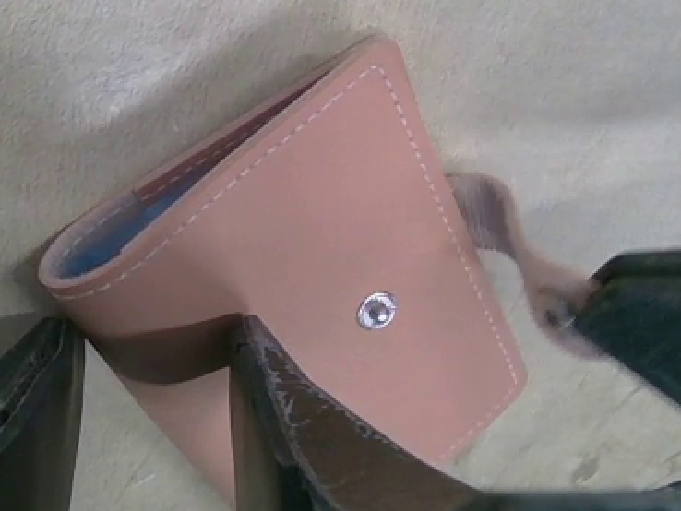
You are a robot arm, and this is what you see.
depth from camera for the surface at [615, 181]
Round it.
The surface at [615, 181] has a depth from the camera of 22 cm.
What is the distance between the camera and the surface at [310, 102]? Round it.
From where the picture was taken, the surface at [310, 102] is about 14 cm away.
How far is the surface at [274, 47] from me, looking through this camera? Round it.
The camera is separated from the surface at [274, 47] by 14 cm.
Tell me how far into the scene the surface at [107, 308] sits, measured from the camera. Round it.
By my estimate, the surface at [107, 308] is 13 cm from the camera.
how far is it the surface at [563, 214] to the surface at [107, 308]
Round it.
Going straight from the surface at [563, 214] to the surface at [107, 308] covers 13 cm.
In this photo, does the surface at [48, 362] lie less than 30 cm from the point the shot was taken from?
yes
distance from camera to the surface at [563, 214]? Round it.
The surface at [563, 214] sits 22 cm from the camera.
